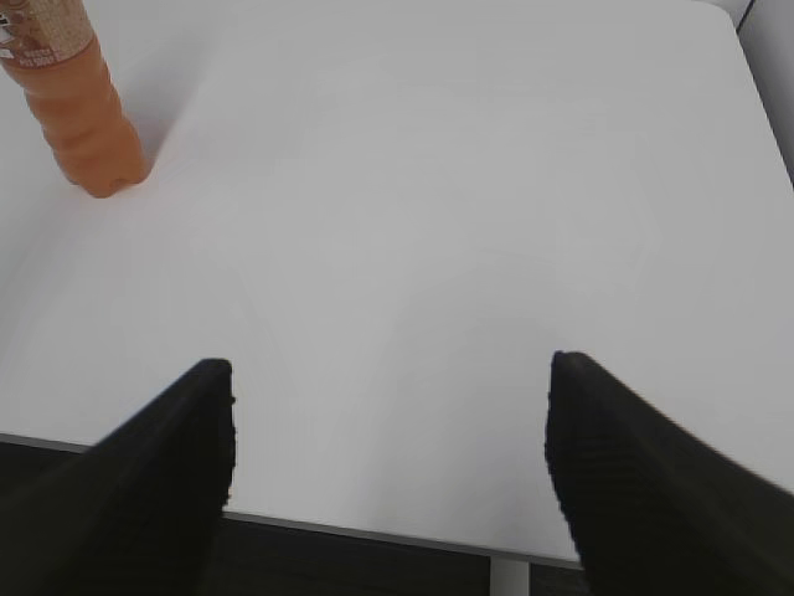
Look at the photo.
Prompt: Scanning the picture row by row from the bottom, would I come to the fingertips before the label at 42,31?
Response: Yes.

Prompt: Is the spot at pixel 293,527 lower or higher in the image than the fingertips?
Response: In the image, the spot at pixel 293,527 appears lower than the fingertips.

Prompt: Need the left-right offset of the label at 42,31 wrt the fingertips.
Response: 19.6 cm to the left or so.

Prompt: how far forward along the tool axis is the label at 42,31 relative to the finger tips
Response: Approx. 28.5 cm.

